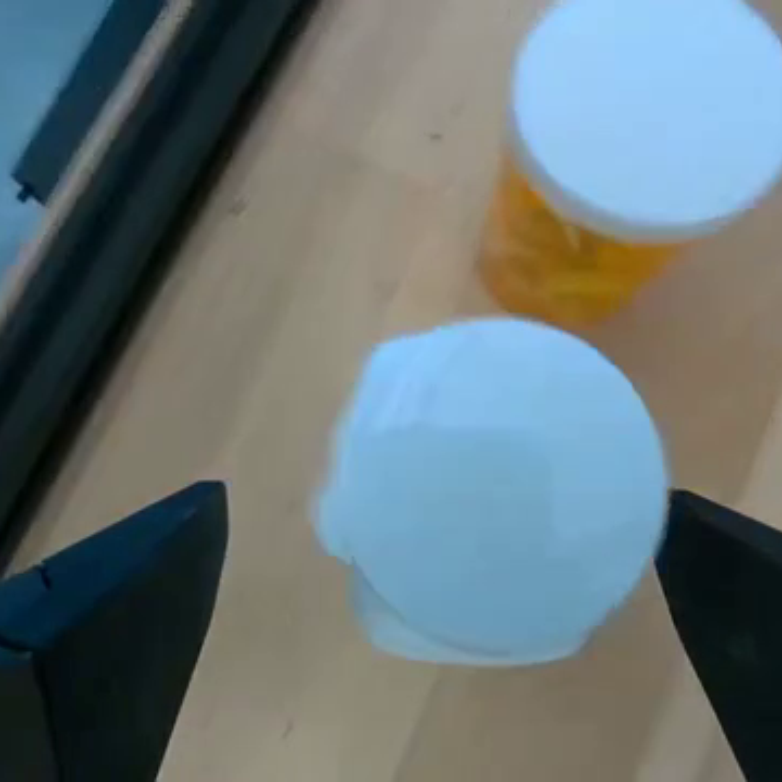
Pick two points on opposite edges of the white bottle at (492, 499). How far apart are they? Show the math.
True size ≈ 4.2 cm
Opposite edges: (460, 663), (528, 322)
Apparent size = √((528 − 460)² + (663 − 322)²) = 348 px
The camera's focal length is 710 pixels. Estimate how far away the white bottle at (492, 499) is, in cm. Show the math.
Depth = focal length × true size / apparent size = 710 × 4.2 / 348 = 8.6 cm
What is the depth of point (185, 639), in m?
0.090
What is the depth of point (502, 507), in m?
0.083
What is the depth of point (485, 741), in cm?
15.5
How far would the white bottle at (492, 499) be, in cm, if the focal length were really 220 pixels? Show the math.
Depth = focal length × true size / apparent size = 220 × 4.2 / 348 = 2.7 cm
